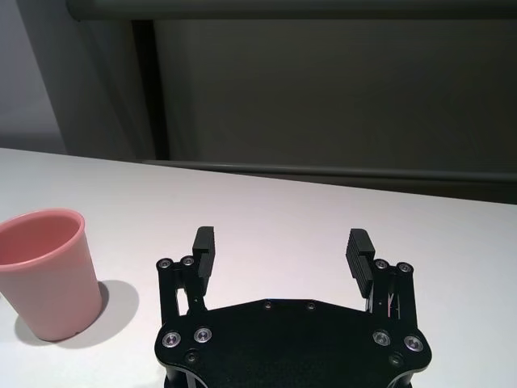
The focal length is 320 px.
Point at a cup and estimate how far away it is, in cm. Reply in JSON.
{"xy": [48, 276], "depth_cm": 21.1}
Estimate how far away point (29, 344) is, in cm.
24.1
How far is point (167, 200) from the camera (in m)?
0.423
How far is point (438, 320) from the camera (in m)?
0.258
